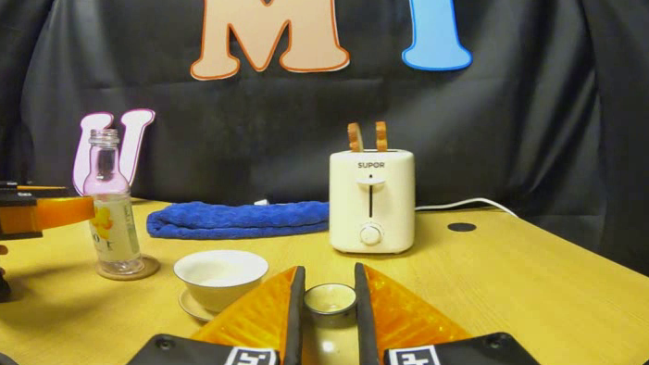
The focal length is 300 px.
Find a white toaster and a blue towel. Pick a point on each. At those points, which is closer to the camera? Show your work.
White toaster: at (371, 176), depth ≈ 41.3 cm
Blue towel: at (194, 220), depth ≈ 48.5 cm
Depths: 41.3 < 48.5
Closer: white toaster
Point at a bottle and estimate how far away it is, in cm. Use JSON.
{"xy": [112, 224], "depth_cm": 27.4}
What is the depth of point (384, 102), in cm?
67.3
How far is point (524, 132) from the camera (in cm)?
58.8
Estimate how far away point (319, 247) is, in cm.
46.3
